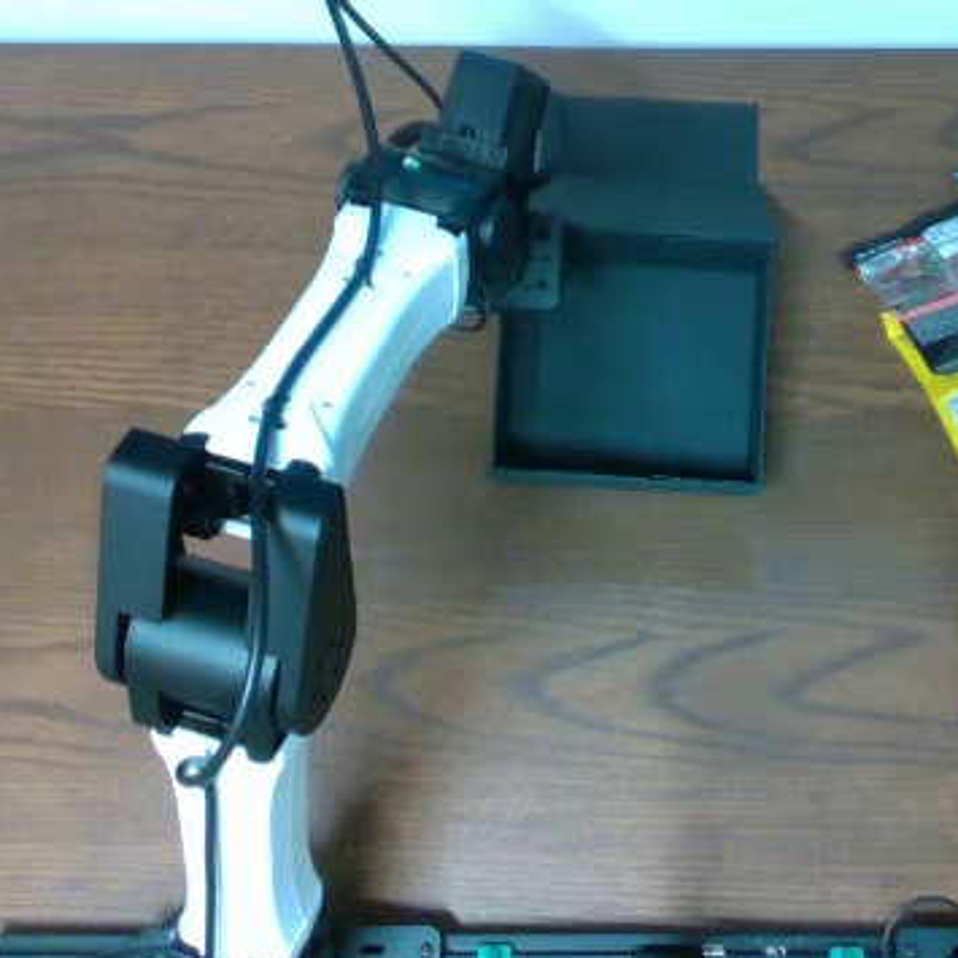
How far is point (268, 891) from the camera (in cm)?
62.5
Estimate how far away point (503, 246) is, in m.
0.668
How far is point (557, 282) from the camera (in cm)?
80.7
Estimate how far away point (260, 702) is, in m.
0.512
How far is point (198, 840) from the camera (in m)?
0.595
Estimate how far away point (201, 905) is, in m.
0.635
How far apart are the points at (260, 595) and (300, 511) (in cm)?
4.0
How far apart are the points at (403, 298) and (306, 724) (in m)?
0.198
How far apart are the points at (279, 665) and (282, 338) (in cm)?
14.5
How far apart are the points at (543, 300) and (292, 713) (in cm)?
37.6
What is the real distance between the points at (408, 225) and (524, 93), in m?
0.147
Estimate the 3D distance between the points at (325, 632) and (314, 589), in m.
0.036
